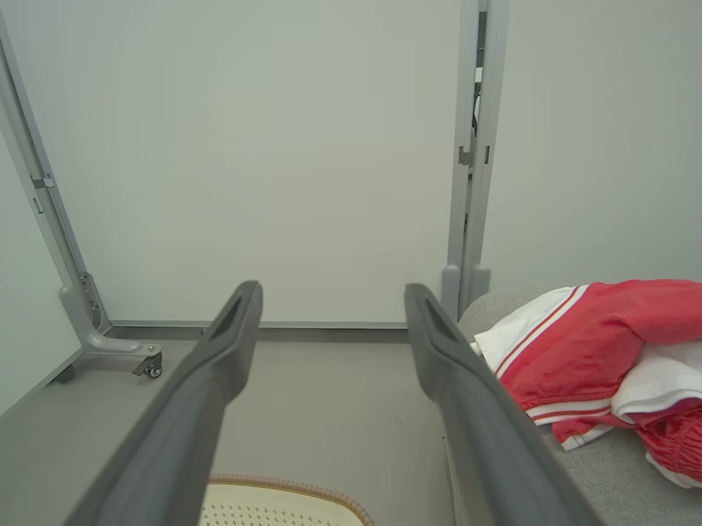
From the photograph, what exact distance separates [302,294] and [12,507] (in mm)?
697

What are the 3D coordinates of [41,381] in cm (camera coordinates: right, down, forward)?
(-69.7, 26.9, 73.0)

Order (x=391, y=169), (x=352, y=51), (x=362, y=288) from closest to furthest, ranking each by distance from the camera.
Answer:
(x=352, y=51) → (x=391, y=169) → (x=362, y=288)

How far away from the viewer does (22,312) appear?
692 mm

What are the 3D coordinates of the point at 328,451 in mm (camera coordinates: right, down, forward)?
(-42, 356, 669)

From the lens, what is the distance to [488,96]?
27.97 inches

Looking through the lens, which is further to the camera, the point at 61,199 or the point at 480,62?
the point at 61,199

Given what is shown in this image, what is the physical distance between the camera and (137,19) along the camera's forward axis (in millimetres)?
673

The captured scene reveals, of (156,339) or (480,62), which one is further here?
(156,339)

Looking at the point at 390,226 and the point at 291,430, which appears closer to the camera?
the point at 291,430

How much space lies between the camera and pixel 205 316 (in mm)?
950

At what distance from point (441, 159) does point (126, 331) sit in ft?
3.22

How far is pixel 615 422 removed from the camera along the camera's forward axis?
273 mm

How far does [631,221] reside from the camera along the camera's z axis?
78.1 cm

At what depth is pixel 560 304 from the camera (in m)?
0.40

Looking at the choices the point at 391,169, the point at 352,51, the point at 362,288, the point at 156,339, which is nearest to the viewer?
the point at 352,51

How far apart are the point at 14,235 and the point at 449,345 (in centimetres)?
93.9

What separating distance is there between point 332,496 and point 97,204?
0.85 meters

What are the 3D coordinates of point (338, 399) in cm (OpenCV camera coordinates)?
(-2.7, 30.2, 78.7)

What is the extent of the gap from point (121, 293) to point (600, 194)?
1178 millimetres

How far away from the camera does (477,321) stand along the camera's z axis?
0.50 meters

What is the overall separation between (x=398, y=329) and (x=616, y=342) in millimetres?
758

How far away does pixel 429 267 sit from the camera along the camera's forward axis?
2.810ft
